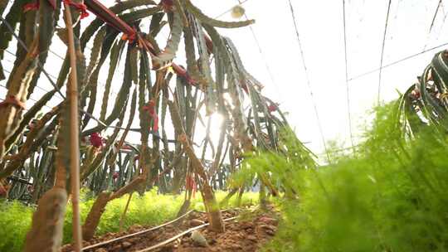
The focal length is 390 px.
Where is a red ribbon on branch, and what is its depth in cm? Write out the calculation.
Position in the image: (153, 113)
Opposite edges: (149, 101), (157, 130)
Size in the image = √((157 − 149)² + (130 − 101)²) = 30 px
True size ≈ 18.0 cm
Depth = focal length × true size ÷ size in the image = 390 × 18.0 ÷ 30 = 234.0 cm
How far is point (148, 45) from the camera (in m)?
2.673
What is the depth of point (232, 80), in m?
2.515
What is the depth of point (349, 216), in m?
0.953
